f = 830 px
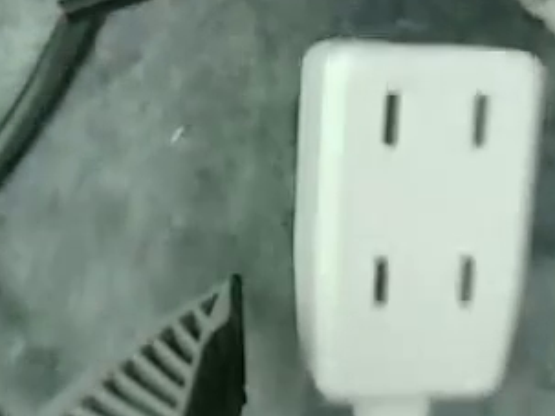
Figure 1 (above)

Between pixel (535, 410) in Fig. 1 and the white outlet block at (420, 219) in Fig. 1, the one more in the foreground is the white outlet block at (420, 219) in Fig. 1.
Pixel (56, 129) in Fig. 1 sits 4.3 inches from the camera.
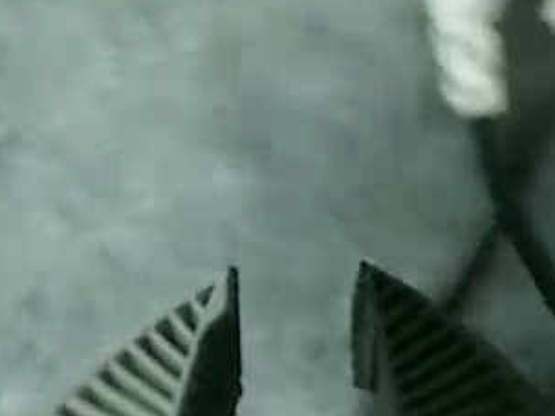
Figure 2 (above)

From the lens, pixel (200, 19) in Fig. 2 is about 5.0 inches away.
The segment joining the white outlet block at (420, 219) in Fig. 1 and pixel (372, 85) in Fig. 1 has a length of 0.7 inches.
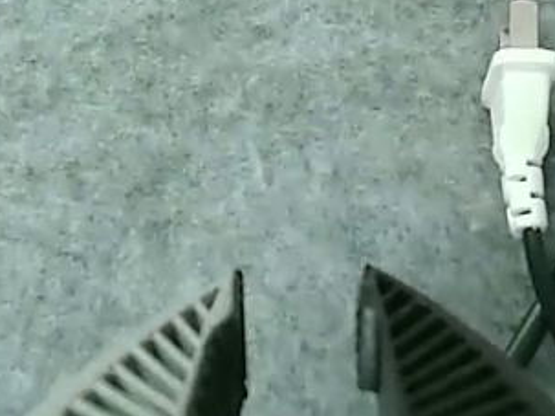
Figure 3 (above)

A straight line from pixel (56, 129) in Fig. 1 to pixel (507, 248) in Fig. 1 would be 2.3 inches long.
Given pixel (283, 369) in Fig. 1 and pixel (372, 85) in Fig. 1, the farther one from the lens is pixel (283, 369) in Fig. 1.
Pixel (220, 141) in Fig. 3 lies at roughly 7.2 inches from the camera.
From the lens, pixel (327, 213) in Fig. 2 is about 5.1 inches away.
